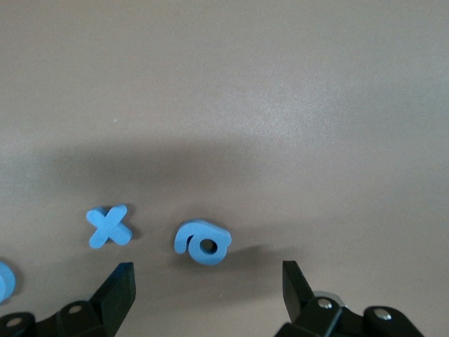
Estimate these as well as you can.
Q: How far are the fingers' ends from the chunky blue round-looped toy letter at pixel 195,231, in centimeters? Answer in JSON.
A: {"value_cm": 2.3}
